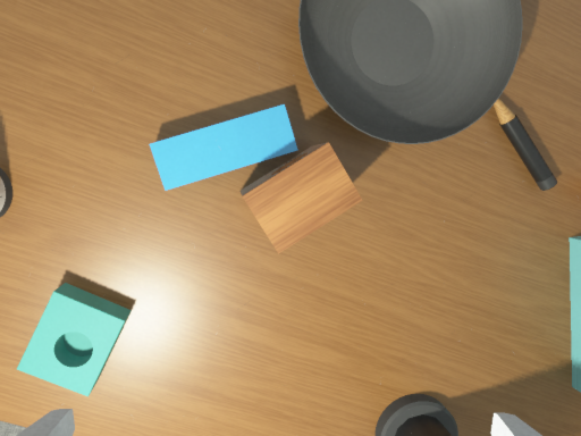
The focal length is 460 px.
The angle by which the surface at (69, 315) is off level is 0°.
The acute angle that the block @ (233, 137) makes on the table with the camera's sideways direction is 17°.
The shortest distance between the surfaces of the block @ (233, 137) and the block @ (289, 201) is 5 millimetres.
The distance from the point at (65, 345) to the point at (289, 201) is 267 millimetres.
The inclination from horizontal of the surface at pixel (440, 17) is 27°.
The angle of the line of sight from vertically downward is 10°.
